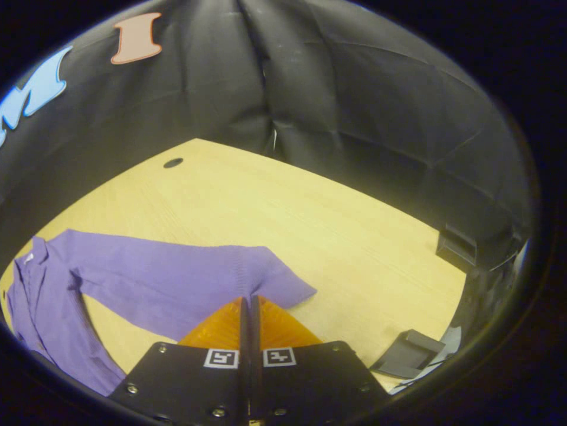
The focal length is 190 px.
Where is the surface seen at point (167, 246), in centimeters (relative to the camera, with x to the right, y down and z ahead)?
(-13.7, 4.6, 19.2)

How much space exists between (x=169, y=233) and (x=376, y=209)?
0.286 meters

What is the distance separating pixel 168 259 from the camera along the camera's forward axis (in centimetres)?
17.8

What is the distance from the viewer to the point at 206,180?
31.1cm

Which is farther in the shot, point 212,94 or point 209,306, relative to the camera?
point 212,94

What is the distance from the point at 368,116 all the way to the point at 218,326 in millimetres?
540

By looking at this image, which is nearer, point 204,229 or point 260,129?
point 204,229

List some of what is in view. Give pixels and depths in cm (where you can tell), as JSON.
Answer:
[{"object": "dark box", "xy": [454, 242]}, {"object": "small black block", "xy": [404, 352]}, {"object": "table", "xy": [283, 213], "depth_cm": 24.4}]

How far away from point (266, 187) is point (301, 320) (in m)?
0.214

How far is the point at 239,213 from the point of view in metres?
0.244

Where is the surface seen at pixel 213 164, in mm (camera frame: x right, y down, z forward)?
(-140, -115, 358)

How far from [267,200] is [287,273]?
0.411 feet

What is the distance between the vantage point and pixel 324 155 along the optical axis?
21.24 inches

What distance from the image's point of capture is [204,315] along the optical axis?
13.7 cm

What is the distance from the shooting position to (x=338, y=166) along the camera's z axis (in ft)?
1.751

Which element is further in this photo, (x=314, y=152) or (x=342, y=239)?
(x=314, y=152)

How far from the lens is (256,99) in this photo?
505 millimetres

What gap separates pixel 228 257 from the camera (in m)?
0.186
